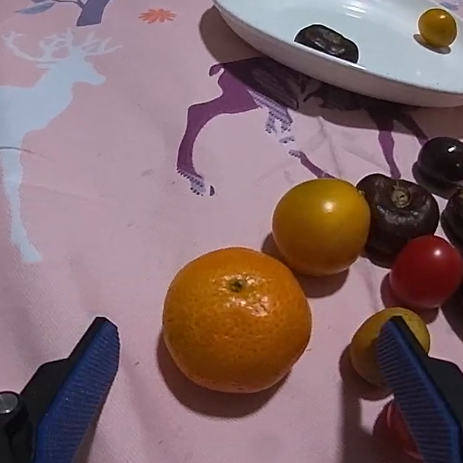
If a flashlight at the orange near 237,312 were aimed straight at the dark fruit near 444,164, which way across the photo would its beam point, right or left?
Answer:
right
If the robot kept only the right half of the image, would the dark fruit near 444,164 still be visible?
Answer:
yes
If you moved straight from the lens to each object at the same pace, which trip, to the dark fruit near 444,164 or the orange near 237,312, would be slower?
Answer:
the dark fruit
